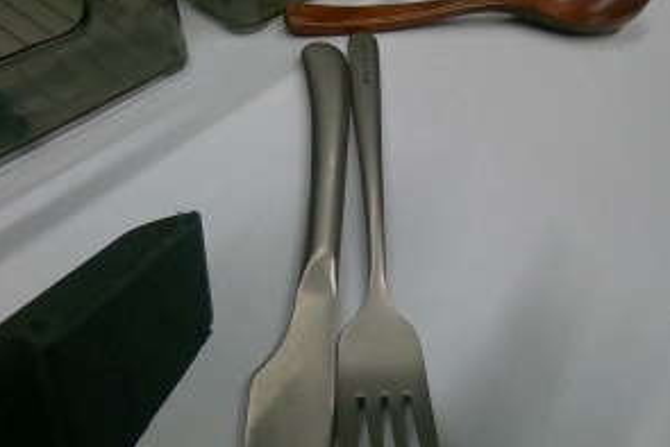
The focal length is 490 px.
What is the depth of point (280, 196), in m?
0.163
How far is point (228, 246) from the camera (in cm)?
14.9
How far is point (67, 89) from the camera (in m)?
0.161
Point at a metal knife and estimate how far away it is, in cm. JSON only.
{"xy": [310, 300], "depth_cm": 13.9}
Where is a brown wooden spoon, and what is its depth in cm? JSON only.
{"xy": [469, 5], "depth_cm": 23.3}
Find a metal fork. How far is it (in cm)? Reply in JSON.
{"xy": [375, 323], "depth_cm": 14.0}
